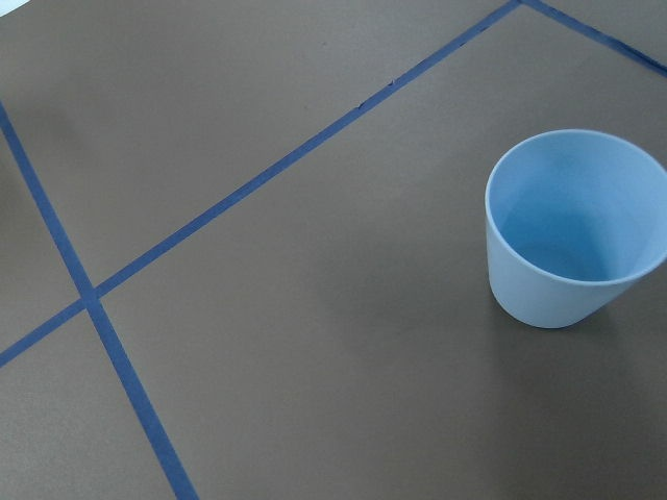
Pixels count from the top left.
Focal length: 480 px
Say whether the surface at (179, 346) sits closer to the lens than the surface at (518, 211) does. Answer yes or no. no
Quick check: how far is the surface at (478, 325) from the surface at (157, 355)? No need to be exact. 19 cm
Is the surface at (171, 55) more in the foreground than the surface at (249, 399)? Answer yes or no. no
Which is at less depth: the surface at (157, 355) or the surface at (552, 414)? the surface at (552, 414)
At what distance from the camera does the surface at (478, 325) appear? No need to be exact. 27 cm
